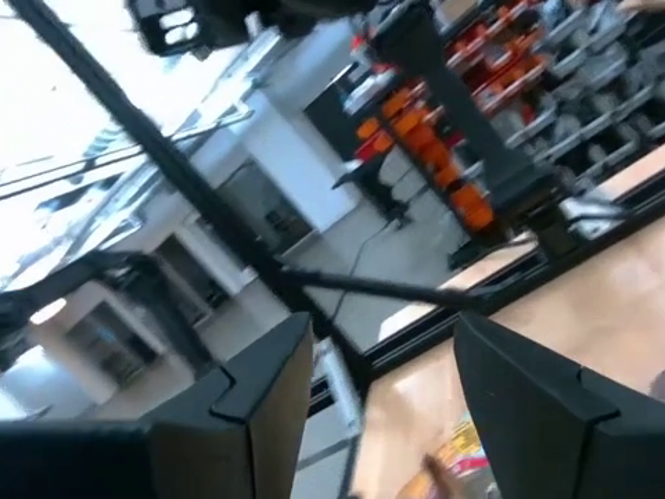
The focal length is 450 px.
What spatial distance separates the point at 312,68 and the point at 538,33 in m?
3.355

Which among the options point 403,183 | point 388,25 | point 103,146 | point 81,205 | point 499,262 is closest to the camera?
point 388,25

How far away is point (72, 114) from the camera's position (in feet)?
12.329

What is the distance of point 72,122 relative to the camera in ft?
12.507

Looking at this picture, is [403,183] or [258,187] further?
[258,187]

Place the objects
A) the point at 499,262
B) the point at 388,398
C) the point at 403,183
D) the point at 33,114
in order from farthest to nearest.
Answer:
the point at 33,114 → the point at 403,183 → the point at 499,262 → the point at 388,398

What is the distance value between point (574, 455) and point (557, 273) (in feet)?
1.986

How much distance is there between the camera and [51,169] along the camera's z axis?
12.085ft

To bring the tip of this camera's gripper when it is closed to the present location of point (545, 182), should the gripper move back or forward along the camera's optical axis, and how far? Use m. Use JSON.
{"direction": "forward", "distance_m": 0.447}

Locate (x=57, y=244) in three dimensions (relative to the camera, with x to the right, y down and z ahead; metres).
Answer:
(-2.878, -0.049, 4.693)

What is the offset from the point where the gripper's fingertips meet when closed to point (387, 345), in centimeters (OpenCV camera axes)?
(8.1, 14.4, 64.9)

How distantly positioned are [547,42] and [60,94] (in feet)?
11.453

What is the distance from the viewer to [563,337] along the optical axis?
50.1cm

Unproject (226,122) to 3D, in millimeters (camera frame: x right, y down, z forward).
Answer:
(-1209, -1444, 5129)

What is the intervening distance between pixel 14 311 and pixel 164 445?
2.215 feet

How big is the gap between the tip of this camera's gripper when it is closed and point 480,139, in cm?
52.6

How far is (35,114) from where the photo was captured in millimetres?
3424

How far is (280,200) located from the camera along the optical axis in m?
5.265

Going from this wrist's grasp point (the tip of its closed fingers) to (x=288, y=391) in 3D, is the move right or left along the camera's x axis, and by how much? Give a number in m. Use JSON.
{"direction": "left", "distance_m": 0.020}

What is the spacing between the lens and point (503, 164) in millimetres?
571

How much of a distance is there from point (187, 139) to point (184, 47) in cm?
506.7

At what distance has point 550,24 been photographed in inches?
72.72

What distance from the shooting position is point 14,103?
3.193 m

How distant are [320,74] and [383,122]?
264.8cm

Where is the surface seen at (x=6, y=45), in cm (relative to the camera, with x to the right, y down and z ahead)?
(-205.6, -128.7, 282.9)

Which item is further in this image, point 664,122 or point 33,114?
point 33,114

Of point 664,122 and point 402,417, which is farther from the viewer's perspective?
point 664,122
